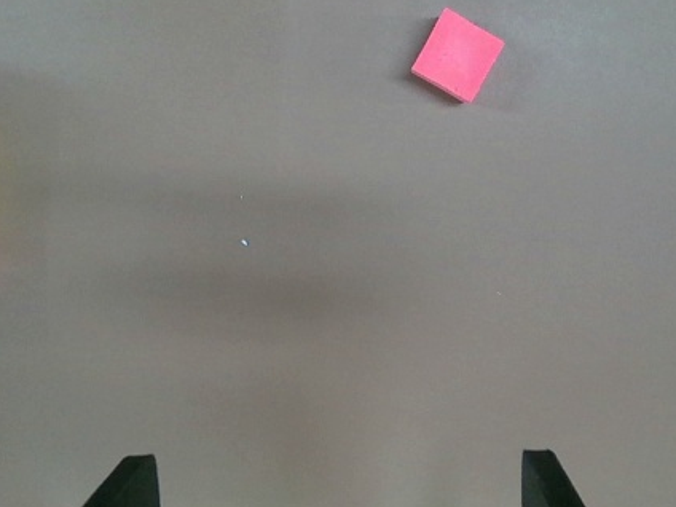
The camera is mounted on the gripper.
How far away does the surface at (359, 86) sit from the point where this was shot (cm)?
59.7 centimeters
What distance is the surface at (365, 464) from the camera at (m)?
0.697 meters
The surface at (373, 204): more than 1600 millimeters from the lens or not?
no
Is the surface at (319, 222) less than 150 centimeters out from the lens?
yes
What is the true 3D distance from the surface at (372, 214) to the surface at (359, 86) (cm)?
12.7 centimeters
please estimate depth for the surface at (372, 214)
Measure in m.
0.627 meters
